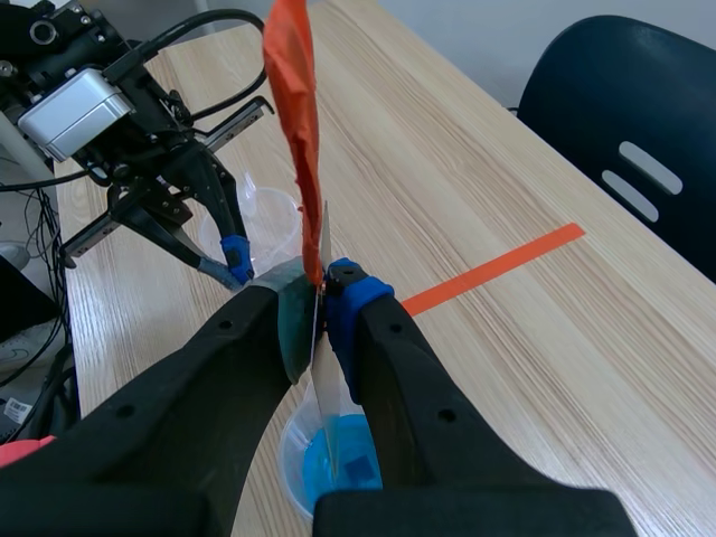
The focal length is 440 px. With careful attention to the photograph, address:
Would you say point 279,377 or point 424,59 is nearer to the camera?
point 279,377

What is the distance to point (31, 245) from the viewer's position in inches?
47.16

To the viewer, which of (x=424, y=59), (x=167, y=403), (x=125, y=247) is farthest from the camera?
(x=424, y=59)

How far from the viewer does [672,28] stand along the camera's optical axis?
778mm

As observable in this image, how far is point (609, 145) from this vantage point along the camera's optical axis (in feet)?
2.141

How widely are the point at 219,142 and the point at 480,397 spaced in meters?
0.295

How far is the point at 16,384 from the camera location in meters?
1.028

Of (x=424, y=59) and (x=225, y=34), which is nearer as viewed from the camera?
(x=424, y=59)

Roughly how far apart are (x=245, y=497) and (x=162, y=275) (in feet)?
0.834

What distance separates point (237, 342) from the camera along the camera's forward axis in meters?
0.083

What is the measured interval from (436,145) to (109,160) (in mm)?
413

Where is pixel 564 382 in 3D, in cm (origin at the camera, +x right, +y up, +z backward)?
(17.7, -10.3, -38.6)

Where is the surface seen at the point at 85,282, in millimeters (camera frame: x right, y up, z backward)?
(-313, -18, -486)

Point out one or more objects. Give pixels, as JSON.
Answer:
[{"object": "blue beaker", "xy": [336, 459]}, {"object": "plate", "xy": [326, 386]}]

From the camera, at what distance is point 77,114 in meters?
0.202

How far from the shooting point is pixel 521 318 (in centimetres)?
42.4

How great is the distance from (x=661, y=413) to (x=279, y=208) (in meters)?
0.391

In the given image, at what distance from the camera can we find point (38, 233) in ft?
3.970
